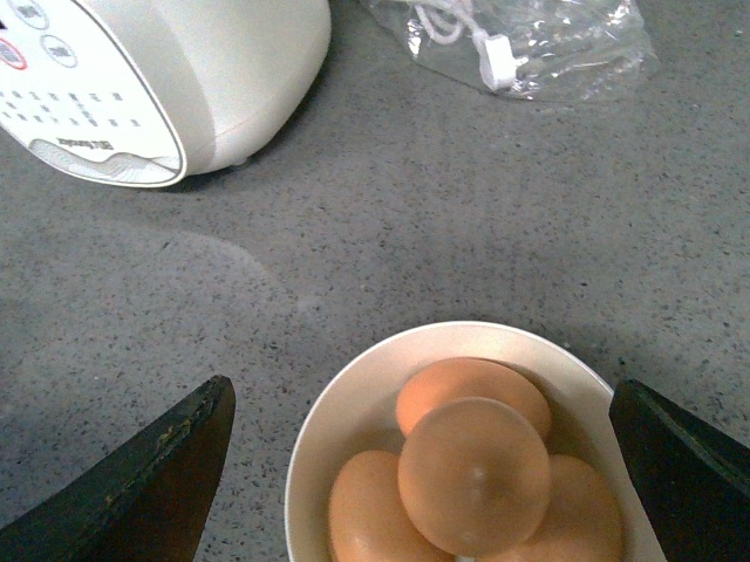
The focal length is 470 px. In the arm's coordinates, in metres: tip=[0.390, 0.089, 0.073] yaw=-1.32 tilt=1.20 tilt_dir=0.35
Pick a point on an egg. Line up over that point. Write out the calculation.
Egg: at (475, 480)
Going straight down, the gripper lands at: (432, 445)
Error right in the picture ~ 0.010 m
Error up in the picture ~ -0.010 m
Picture right, in the arm's axes = (cos(yaw), sin(yaw)) = (cos(-1.32), sin(-1.32)) = (0.248, -0.969)
Picture up, in the arm's axes = (-sin(yaw), cos(yaw)) = (0.969, 0.248)
Move = error right * picture right + error up * picture up = 0.010 * (0.248, -0.969) + (-0.010) * (0.969, 0.248) = (-0.007, -0.012) m
Target = tip + move = (0.390, 0.089) + (-0.007, -0.012) = (0.383, 0.077) m
Length of the move = sqrt((-0.007)**2 + (-0.012)**2) = 0.014 m
Lined up before the move (within 0.02 m)? 0.014 < 0.02, so yes
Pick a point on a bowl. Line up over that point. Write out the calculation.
Bowl: at (349, 420)
Going straight down, the gripper lands at: (432, 445)
Error right in the picture ~ -0.036 m
Error up in the picture ~ 0.026 m
Picture right, in the arm's axes = (cos(yaw), sin(yaw)) = (cos(-1.32), sin(-1.32)) = (0.248, -0.969)
Picture up, in the arm's axes = (-sin(yaw), cos(yaw)) = (0.969, 0.248)
Move = error right * picture right + error up * picture up = -0.036 * (0.248, -0.969) + 0.026 * (0.969, 0.248) = (0.016, 0.041) m
Target = tip + move = (0.390, 0.089) + (0.016, 0.041) = (0.406, 0.130) m
Length of the move = sqrt(0.016**2 + 0.041**2) = 0.044 m
Lined up before the move (within 0.02 m)? 0.044 >= 0.02, so no
